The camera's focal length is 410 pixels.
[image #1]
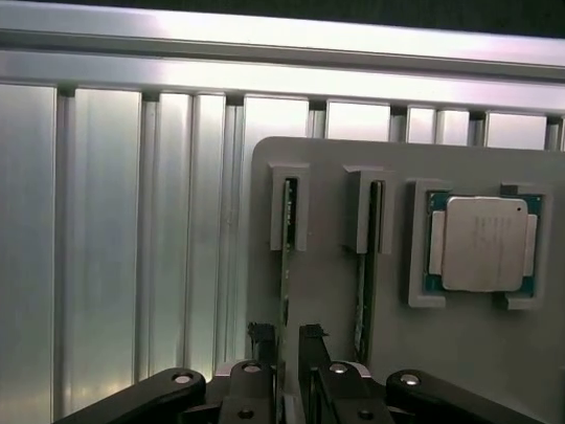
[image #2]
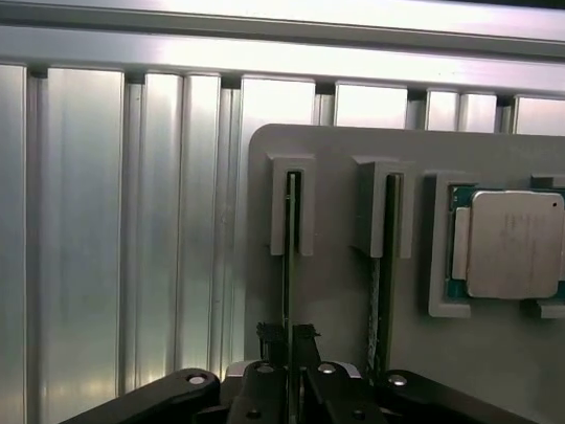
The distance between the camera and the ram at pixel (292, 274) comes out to 5.9 inches.
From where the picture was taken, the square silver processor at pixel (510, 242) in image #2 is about 6.4 inches away.
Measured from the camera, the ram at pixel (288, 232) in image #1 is 6.9 inches away.
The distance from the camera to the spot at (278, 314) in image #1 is 7.7 inches.
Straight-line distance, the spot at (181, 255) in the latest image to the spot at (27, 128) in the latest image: 3.3 inches.
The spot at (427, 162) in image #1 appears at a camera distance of 7.8 inches.
